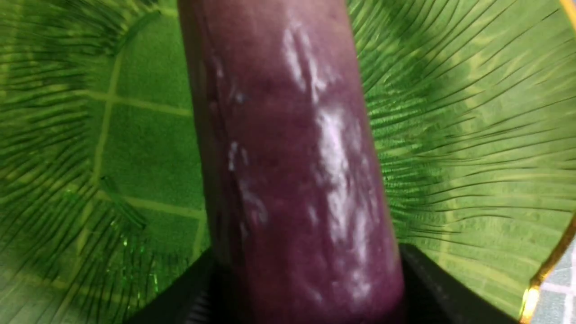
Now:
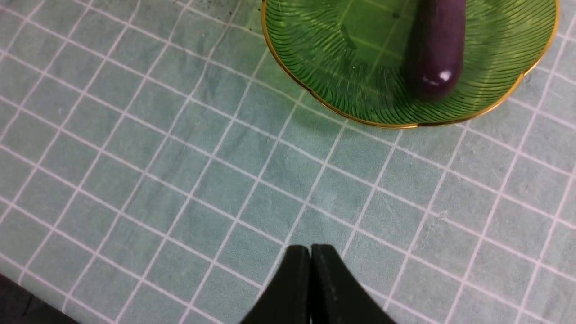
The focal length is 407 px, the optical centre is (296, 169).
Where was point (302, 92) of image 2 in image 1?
out of view
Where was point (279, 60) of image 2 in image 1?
out of view
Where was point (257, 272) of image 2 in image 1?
out of view
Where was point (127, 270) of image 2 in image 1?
out of view
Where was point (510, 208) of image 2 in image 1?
out of view
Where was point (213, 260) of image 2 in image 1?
out of view
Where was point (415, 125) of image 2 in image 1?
out of view
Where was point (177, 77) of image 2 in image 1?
out of view
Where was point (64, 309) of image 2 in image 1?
out of view
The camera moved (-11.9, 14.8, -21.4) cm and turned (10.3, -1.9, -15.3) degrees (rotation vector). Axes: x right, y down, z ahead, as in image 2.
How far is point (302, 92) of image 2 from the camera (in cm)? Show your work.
Match in image 1: out of view, so can't triangulate
Depth by eye ≈ 37.3 cm
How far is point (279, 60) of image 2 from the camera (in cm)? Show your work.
Match in image 1: out of view, so can't triangulate
Depth by eye ≈ 33.8 cm
